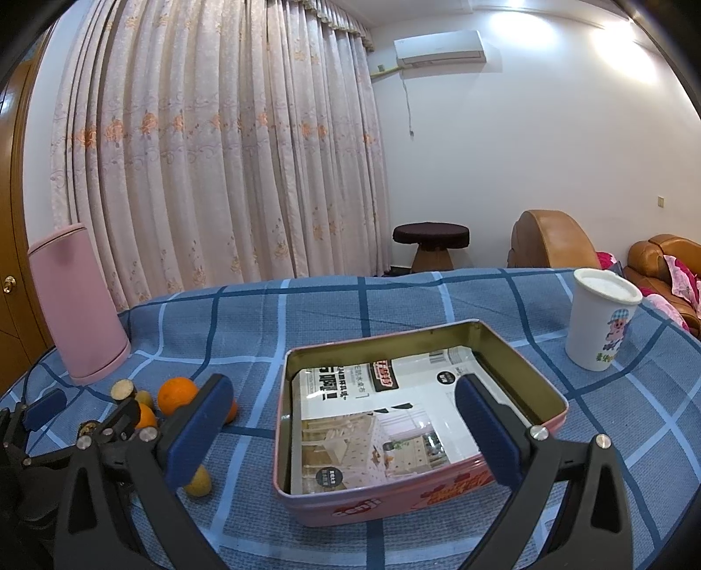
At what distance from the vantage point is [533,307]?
293 millimetres

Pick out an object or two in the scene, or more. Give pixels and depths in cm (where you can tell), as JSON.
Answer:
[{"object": "white cup", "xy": [600, 318]}, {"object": "pink tin", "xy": [416, 439], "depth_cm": 18.5}]

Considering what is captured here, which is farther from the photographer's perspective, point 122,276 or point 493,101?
point 493,101

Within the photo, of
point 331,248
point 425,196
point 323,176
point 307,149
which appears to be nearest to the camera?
point 307,149

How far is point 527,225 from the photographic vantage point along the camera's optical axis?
3.933 feet

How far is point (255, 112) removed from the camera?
1.071 meters

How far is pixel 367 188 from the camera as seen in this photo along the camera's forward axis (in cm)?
211.6

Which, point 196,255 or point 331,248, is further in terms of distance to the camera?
point 331,248

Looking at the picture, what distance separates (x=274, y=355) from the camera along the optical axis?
308mm

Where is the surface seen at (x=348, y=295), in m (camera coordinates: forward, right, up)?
(0.342, 0.008, 0.005)

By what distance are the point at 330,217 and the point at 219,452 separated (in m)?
1.789

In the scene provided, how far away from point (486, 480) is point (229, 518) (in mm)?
175

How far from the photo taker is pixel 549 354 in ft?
0.802

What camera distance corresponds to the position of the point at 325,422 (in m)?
0.213

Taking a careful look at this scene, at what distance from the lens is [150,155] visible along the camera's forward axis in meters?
0.731

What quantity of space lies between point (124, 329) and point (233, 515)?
1.392ft

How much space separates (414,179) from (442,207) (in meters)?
0.373

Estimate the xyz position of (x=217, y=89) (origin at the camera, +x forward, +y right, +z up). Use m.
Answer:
(0.866, -0.588, 0.990)
